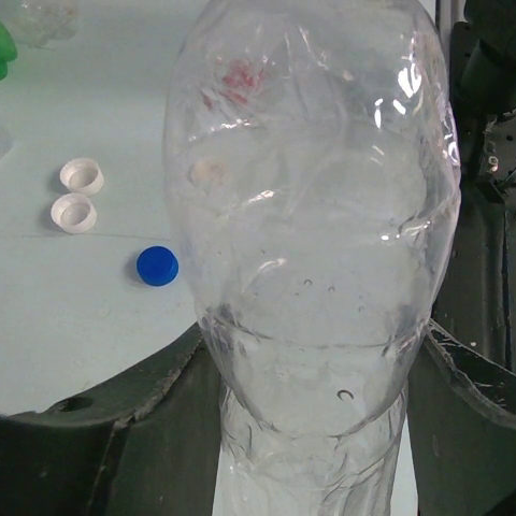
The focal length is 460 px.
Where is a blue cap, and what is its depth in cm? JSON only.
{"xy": [158, 263], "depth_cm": 35.9}
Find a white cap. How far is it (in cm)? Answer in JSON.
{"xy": [72, 212], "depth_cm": 37.5}
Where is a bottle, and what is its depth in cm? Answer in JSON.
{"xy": [310, 144], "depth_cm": 7.7}
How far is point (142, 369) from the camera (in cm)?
9.3
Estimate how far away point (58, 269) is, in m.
0.359
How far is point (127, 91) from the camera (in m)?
0.433
